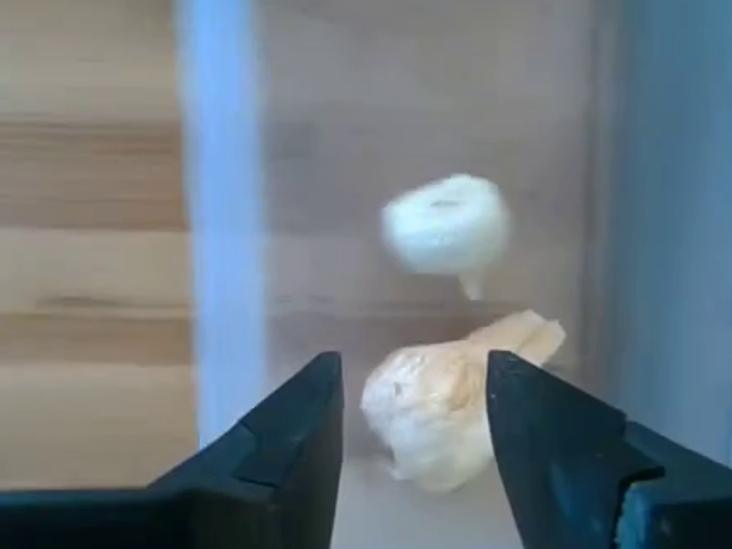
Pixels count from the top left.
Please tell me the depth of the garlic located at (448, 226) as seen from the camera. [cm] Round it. 18
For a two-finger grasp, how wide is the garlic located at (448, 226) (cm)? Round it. 4
